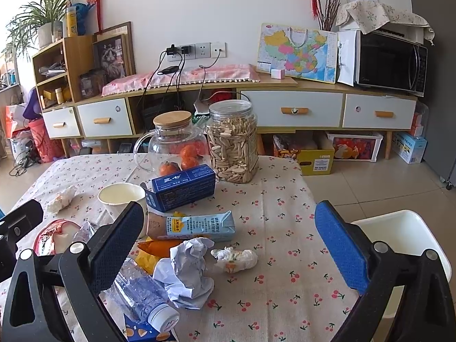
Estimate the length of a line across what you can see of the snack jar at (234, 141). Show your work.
Actual size ≈ 9.5 cm
Edges: (208, 142), (256, 141)
Size in pixels = √((256 − 208)² + (142 − 141)²) = 48 px
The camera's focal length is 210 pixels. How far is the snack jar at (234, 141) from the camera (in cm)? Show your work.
Depth = focal length × actual size ÷ size in pixels = 210 × 9.5 ÷ 48 = 41.6 cm
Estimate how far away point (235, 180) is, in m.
0.42
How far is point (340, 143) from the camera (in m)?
0.99
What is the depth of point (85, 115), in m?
0.99
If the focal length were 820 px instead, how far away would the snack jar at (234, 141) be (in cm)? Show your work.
Depth = focal length × actual size ÷ size in pixels = 820 × 9.5 ÷ 48 = 162.3 cm
